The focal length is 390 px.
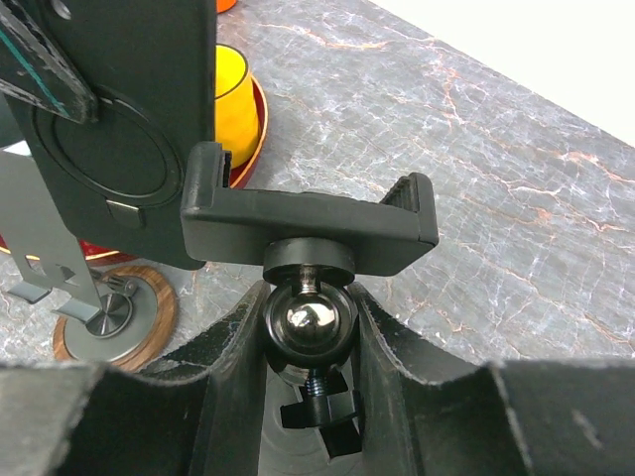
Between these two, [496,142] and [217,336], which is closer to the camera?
[217,336]

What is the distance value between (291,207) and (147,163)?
74mm

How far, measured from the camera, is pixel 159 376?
0.217 feet

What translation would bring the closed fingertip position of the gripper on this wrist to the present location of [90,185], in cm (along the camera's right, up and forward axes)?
(-9.3, 4.3, 1.3)

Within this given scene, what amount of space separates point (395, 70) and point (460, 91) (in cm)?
8.0

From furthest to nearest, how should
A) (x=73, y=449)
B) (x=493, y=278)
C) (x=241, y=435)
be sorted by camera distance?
(x=493, y=278) → (x=241, y=435) → (x=73, y=449)

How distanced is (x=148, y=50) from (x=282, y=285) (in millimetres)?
80

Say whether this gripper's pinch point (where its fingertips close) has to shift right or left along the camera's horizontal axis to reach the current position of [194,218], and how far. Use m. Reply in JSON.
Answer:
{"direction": "left", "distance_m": 0.028}

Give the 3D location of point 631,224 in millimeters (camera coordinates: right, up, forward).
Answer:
(268, 12, 325)

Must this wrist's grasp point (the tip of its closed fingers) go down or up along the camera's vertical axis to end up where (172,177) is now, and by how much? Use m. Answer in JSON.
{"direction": "up", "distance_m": 0.044}

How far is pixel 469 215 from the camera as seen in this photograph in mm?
338

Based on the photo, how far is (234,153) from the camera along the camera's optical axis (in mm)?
355

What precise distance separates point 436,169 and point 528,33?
0.702 ft

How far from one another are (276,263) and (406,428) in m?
0.06

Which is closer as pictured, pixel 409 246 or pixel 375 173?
pixel 409 246

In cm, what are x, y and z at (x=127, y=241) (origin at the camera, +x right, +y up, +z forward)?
(-9.2, -0.1, 18.9)

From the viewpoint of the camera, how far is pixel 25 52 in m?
0.11

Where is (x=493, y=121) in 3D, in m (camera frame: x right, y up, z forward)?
(0.185, 0.122, 0.401)

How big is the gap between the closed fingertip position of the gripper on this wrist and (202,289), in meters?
0.19

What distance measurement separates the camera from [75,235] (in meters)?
0.19

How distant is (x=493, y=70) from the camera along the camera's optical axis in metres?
0.45

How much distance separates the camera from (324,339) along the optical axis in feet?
0.34

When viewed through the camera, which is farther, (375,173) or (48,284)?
(375,173)

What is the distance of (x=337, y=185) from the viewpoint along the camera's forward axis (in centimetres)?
36.4

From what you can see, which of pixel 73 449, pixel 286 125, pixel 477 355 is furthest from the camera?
pixel 286 125

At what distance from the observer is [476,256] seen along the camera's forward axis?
0.32 m

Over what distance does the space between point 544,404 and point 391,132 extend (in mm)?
392
